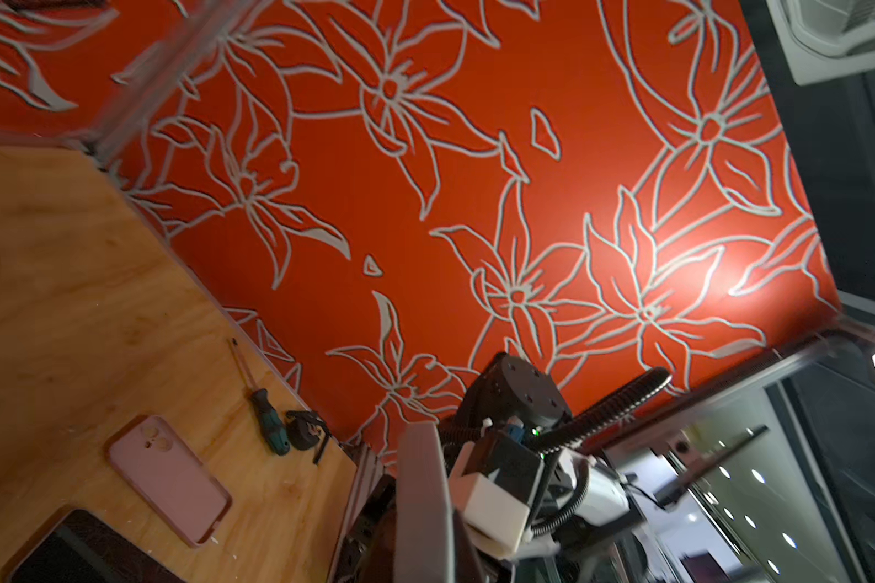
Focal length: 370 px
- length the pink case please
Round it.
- About 6in
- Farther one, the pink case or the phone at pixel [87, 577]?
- The pink case
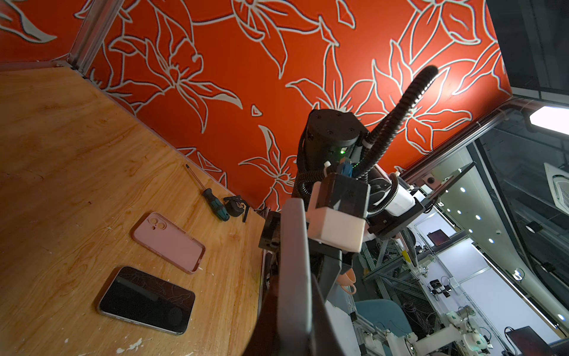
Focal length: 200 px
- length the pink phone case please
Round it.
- About 6in
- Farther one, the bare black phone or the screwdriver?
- The screwdriver
